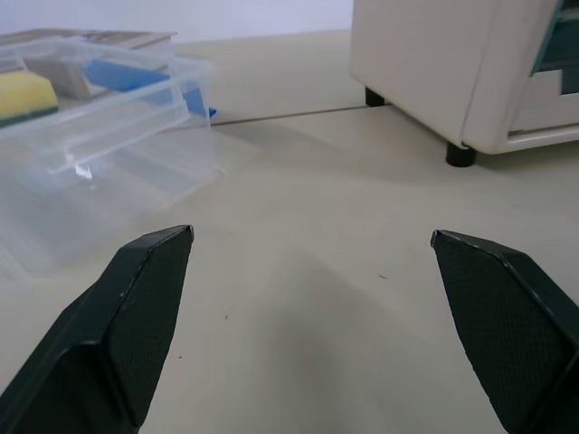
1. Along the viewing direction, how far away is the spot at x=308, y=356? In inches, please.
Depth: 4.6 inches.
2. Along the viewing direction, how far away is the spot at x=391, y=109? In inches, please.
Depth: 12.1 inches.
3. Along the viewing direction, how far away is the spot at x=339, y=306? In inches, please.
Depth: 5.3 inches.
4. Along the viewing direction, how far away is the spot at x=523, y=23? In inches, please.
Depth: 6.6 inches.
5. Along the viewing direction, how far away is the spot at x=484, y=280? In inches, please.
Depth: 3.0 inches.
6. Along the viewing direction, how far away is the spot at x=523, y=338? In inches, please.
Depth: 2.6 inches.
